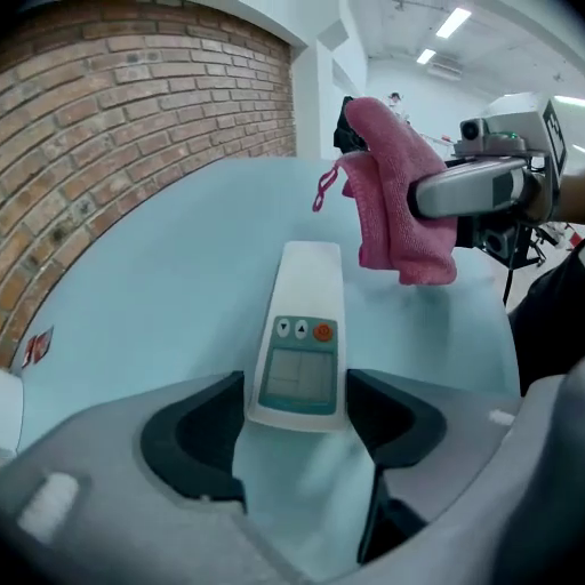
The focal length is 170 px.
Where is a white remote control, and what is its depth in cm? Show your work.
Position in the image: (299, 343)
Opposite edges: (262, 337), (344, 337)
Size in the image = 344 - 262 = 82 px
True size ~ 5.6 cm
Depth = focal length * true size / size in the image = 170 * 5.6 / 82 = 11.6 cm
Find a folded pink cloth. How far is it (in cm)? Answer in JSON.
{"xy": [389, 211], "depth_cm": 9.2}
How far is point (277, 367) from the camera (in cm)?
8.9
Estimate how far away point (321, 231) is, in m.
0.209
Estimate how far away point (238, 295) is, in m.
0.156
